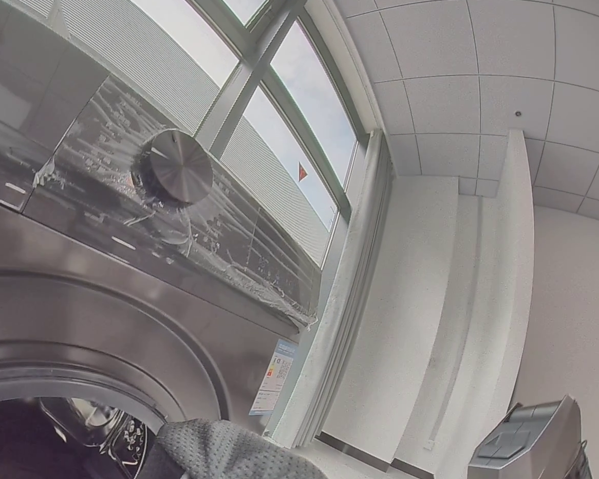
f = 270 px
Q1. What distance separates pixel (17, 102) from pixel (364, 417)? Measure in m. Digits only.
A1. 2.642

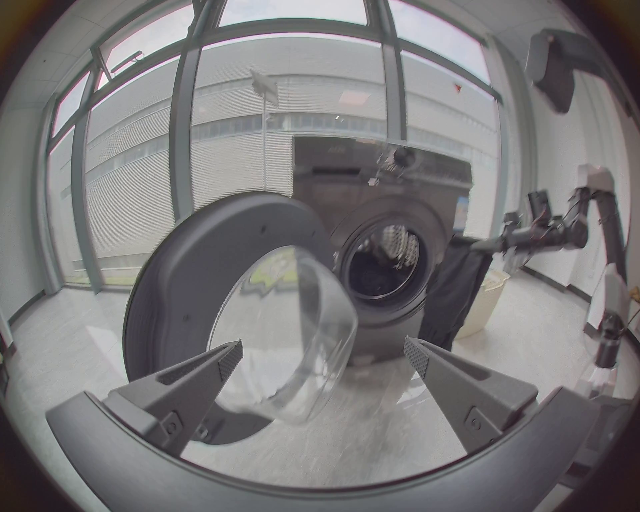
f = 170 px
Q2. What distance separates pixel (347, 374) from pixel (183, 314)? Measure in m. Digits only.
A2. 0.717

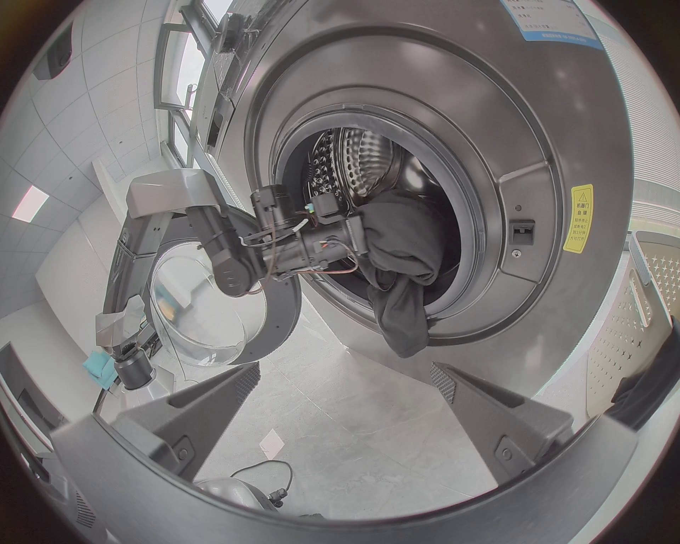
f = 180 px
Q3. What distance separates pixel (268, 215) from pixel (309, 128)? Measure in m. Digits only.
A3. 0.113

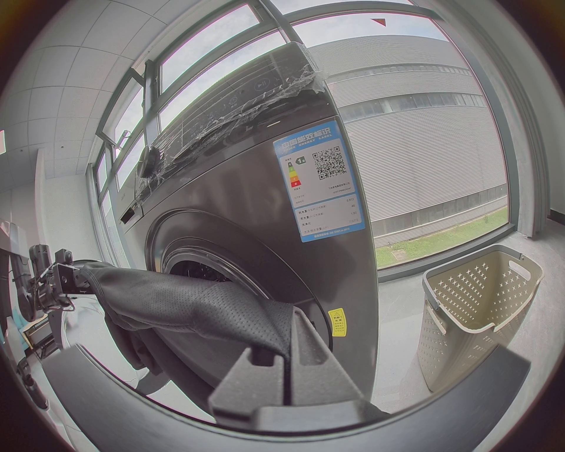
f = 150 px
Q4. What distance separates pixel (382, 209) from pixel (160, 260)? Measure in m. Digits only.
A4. 1.033

